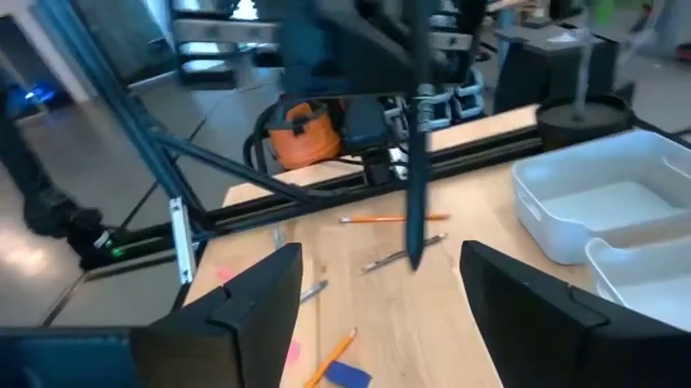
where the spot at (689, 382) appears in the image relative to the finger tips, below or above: below
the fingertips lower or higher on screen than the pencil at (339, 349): higher
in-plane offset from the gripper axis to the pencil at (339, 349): left: 2.0 cm / down: 26.4 cm
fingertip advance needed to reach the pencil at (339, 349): 23.0 cm
